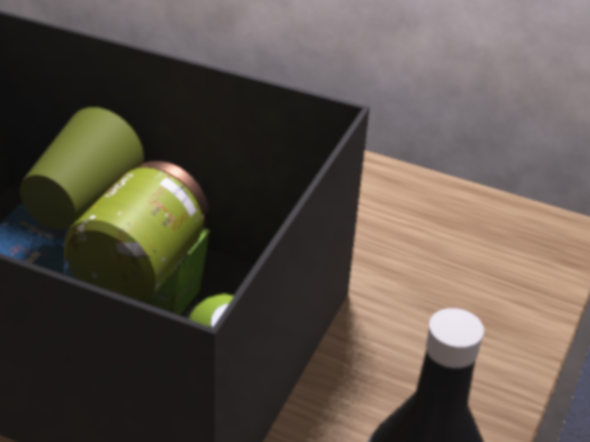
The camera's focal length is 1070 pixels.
Q: Distance of the cup at column 80, row 168 relative to the jar at column 138, row 232?
[A] 43.6 centimetres
[B] 11.8 centimetres
[C] 22.6 centimetres
[D] 84.0 centimetres
A: [B]
Q: 100 centimetres — is the jar at column 138, row 232 closer than that to the camera?
[A] Yes
[B] No
A: [A]
Q: Of the spot at column 141, row 162 and the spot at column 16, row 410, which sits deeper in the scene?
[A] the spot at column 16, row 410
[B] the spot at column 141, row 162
A: [B]
Q: the spot at column 564, row 41 vs the spot at column 204, row 131, which is further away
[A] the spot at column 564, row 41
[B] the spot at column 204, row 131
A: [A]
